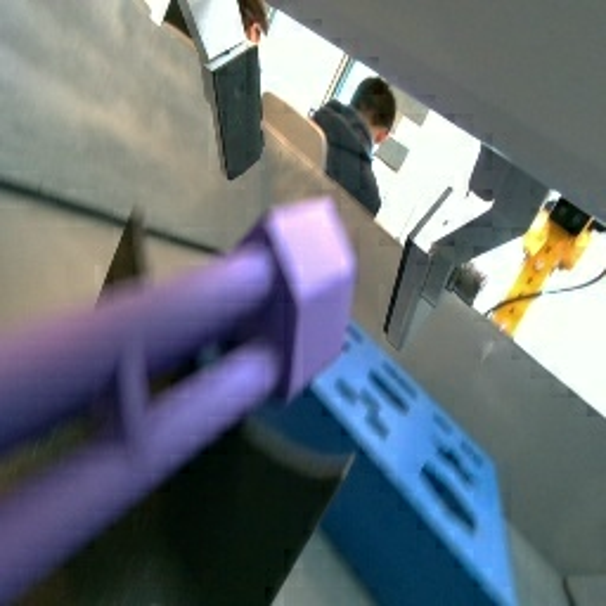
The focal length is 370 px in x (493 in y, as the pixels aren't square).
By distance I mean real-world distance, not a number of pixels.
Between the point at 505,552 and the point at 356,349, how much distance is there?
6.82 inches

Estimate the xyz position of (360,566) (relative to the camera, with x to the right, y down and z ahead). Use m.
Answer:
(0.037, 0.113, 0.209)

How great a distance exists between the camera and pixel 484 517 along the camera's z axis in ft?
0.815

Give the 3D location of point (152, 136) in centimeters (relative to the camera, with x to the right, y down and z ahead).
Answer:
(-15.9, -13.9, 40.7)

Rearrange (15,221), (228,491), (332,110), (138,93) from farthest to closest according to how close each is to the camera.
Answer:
(332,110) → (138,93) → (15,221) → (228,491)

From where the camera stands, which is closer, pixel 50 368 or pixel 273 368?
pixel 50 368

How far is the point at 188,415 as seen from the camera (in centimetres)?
10.9

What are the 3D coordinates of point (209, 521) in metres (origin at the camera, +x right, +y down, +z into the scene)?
(-0.032, 0.060, 0.135)

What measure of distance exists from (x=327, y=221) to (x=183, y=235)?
30.0 centimetres

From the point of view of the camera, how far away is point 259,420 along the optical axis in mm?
241

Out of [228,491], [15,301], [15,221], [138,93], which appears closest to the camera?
[228,491]

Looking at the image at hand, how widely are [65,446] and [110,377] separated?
71 mm

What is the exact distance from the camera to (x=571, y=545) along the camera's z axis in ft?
1.406

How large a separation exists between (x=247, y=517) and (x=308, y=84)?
118.89 inches

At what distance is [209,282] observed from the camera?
0.123 meters

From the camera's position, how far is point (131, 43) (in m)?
0.398

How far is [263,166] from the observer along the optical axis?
639 mm

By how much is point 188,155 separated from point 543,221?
49.8cm

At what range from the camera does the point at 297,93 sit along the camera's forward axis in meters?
2.872

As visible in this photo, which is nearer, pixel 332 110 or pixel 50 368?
pixel 50 368

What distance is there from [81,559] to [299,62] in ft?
10.244

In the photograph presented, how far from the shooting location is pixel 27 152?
28.4cm

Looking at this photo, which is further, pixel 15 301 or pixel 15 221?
pixel 15 221
